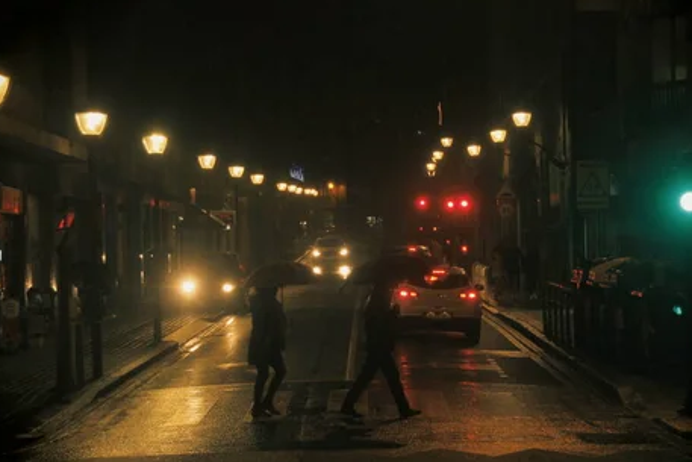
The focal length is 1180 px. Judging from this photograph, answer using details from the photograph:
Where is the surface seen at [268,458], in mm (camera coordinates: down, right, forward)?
(2081, -707, 10833)

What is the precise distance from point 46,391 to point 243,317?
16.8 metres

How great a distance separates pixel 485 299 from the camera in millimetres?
38424

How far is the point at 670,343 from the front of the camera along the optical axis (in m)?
17.6

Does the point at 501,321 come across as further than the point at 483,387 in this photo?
Yes

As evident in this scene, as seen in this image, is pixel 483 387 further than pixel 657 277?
No

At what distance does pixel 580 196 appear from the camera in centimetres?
2301

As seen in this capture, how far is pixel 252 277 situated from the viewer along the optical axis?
1421cm

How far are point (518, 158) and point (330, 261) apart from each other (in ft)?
42.9

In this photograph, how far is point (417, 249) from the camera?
138 ft

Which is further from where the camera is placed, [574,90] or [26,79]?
[574,90]

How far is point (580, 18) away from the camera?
35684 mm

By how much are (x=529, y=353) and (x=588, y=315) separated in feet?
4.96

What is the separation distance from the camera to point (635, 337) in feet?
60.1

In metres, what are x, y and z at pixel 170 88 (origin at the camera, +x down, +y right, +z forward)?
(-5.66, -6.98, 47.22)

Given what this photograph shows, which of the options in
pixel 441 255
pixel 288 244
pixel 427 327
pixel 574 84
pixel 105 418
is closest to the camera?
pixel 105 418

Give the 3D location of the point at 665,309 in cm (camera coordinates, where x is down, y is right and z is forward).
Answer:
(119, 481, 1763)

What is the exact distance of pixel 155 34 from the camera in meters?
43.6

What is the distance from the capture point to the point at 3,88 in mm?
14083

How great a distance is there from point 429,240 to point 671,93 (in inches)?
1178

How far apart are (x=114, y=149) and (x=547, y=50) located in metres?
17.4

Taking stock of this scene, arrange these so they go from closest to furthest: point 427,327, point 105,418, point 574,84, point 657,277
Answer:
1. point 105,418
2. point 657,277
3. point 427,327
4. point 574,84

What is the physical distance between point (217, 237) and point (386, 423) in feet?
160
